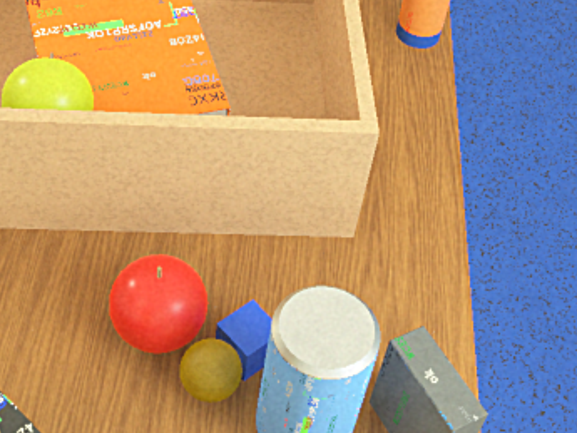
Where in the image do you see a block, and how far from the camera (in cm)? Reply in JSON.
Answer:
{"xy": [246, 336], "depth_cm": 71.1}

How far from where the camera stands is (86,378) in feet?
2.343

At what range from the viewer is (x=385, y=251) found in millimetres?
814

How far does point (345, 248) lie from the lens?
31.95 inches

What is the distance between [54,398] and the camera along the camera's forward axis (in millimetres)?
702

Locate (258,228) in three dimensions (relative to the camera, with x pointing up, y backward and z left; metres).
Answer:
(-0.009, -0.804, 0.024)

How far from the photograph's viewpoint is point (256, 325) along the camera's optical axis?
2.354ft

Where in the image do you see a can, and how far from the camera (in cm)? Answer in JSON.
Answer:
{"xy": [315, 373], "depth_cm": 59.9}

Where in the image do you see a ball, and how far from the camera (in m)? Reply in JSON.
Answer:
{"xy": [211, 370], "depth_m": 0.683}

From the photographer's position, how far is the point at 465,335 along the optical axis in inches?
30.39

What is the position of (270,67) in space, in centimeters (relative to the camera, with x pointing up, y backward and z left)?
(13.7, -93.1, 1.7)

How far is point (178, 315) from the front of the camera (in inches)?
27.25

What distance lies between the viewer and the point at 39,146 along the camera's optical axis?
718 mm
